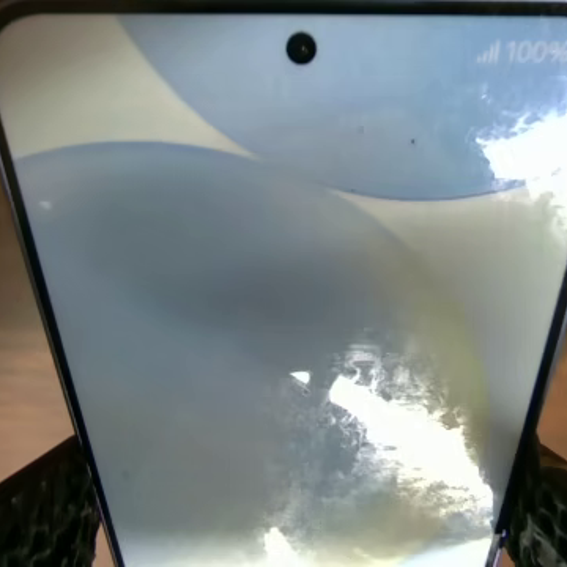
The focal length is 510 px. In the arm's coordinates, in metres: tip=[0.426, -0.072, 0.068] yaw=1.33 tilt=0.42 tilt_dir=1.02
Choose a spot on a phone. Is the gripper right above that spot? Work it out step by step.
Phone: pixel (304, 172)
Going straight down, the gripper lands at: (309, 465)
Offset right in the picture ≈ 0.000 m
Offset up in the picture ≈ 0.057 m
Picture right, in the arm's axes = (cos(yaw), sin(yaw)) = (cos(1.33), sin(1.33)) = (0.238, 0.971)
Picture up, in the arm's axes = (-sin(yaw), cos(yaw)) = (-0.971, 0.238)
Move = offset right * picture right + offset up * picture up = 0.000 * (0.238, 0.971) + 0.057 * (-0.971, 0.238) = (-0.055, 0.014) m
New position = tip + move = (0.426, -0.072) + (-0.055, 0.014) = (0.371, -0.058) m
Distance to move = sqrt((-0.055)^2 + 0.014^2) = 0.057 m
Lined up (within 0.02 m)? 0.057 >= 0.02, so no
